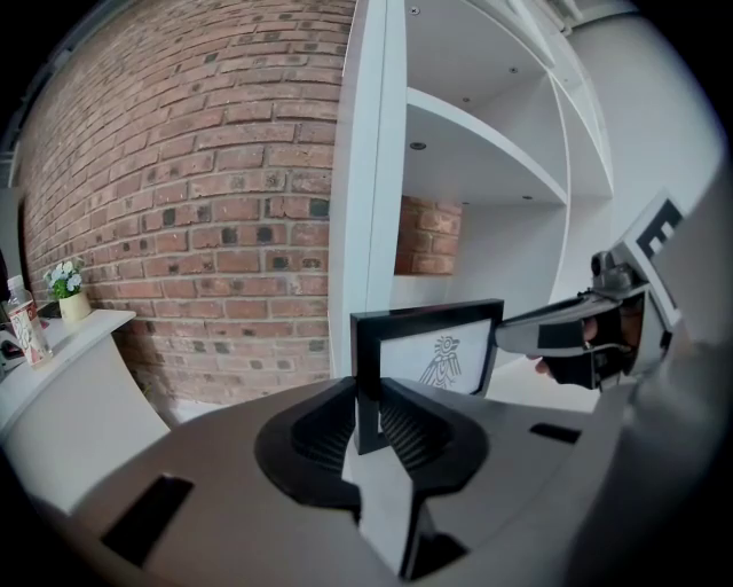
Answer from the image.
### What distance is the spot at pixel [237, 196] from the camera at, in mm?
Roughly 300 mm

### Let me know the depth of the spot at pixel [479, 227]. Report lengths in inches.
Roughly 12 in

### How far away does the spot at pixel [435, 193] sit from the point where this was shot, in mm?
Roughly 265 mm

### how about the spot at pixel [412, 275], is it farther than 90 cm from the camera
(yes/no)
No

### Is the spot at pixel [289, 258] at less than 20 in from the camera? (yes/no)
Yes

